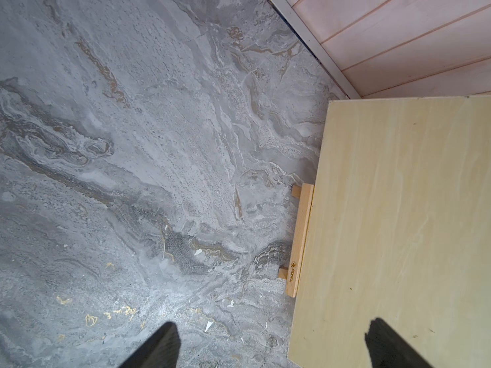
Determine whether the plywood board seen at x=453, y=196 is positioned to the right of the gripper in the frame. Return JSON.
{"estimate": true}
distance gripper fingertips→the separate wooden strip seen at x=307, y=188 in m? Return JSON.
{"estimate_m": 0.303}
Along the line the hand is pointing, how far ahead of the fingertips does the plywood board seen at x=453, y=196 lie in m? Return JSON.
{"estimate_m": 0.186}
